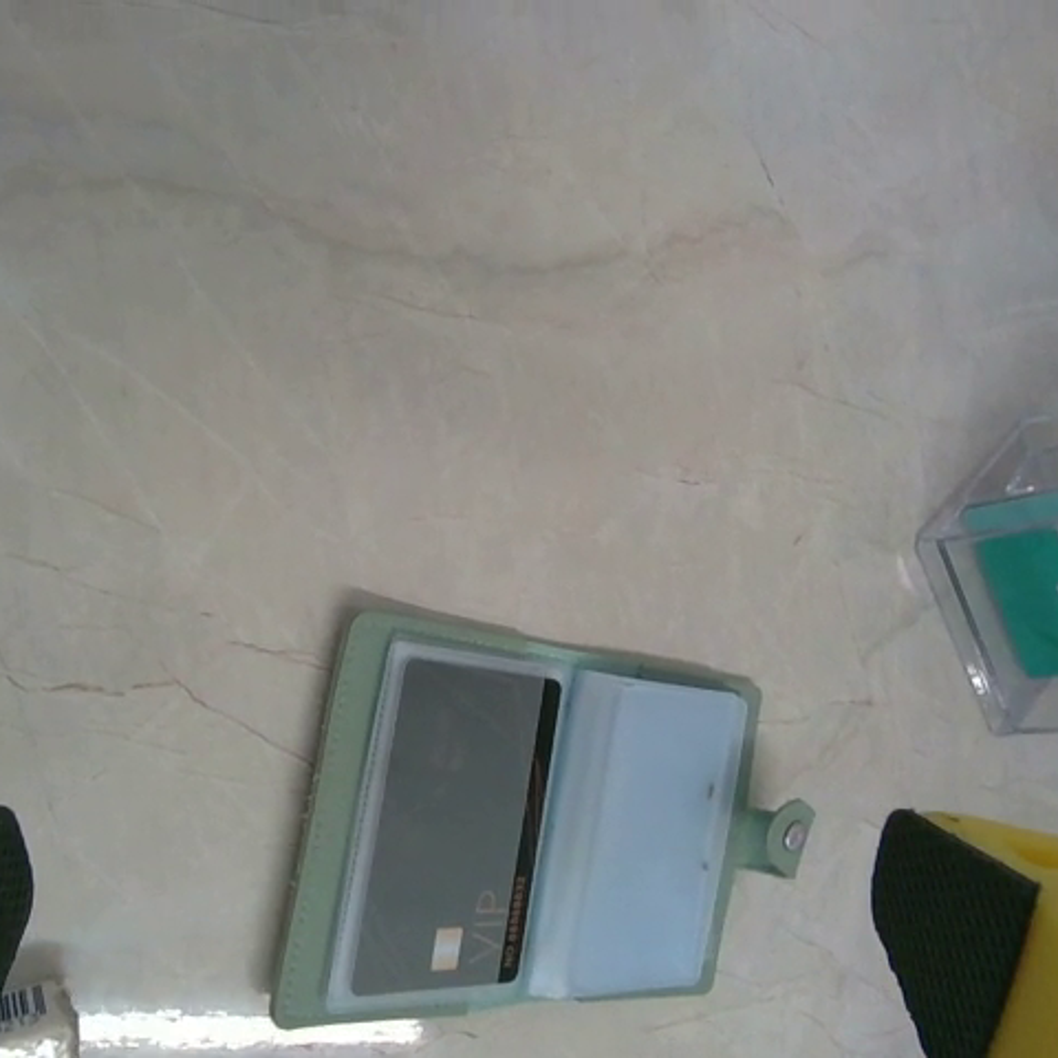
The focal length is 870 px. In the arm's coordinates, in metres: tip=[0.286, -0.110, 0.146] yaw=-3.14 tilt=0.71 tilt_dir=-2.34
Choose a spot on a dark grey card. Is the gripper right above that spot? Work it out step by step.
Dark grey card: pixel (452, 827)
Going straight down, the gripper lands at: (164, 696)
Offset right in the image ~ 0.073 m
Offset up in the image ~ -0.040 m
Image right, in the arm's axes = (cos(yaw), sin(yaw)) = (cos(-3.14), sin(-3.14)) = (-1.000, -0.002)
Image up, in the arm's axes = (-sin(yaw), cos(yaw)) = (0.002, -1.000)
Move = offset right * image right + offset up * image up = 0.073 * (-1.000, -0.002) + (-0.040) * (0.002, -1.000) = (-0.073, 0.040) m
Target = tip + move = (0.286, -0.110) + (-0.073, 0.040) = (0.213, -0.070) m
Distance to move = sqrt((-0.073)**2 + 0.040**2) = 0.083 m
Lined up (within 0.02 m)? 0.083 >= 0.02, so no
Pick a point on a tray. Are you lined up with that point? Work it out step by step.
Tray: pixel (986, 563)
Going straight down, the gripper lands at: (164, 696)
Offset right in the image ~ 0.328 m
Offset up in the image ~ 0.027 m
Image right, in the arm's axes = (cos(yaw), sin(yaw)) = (cos(-3.14), sin(-3.14)) = (-1.000, -0.002)
Image up, in the arm's axes = (-sin(yaw), cos(yaw)) = (0.002, -1.000)
Move = offset right * image right + offset up * image up = 0.328 * (-1.000, -0.002) + 0.027 * (0.002, -1.000) = (-0.328, -0.028) m
Target = tip + move = (0.286, -0.110) + (-0.328, -0.028) = (-0.042, -0.138) m
Distance to move = sqrt((-0.328)**2 + (-0.028)**2) = 0.329 m
Lined up (within 0.02 m)? 0.329 >= 0.02, so no
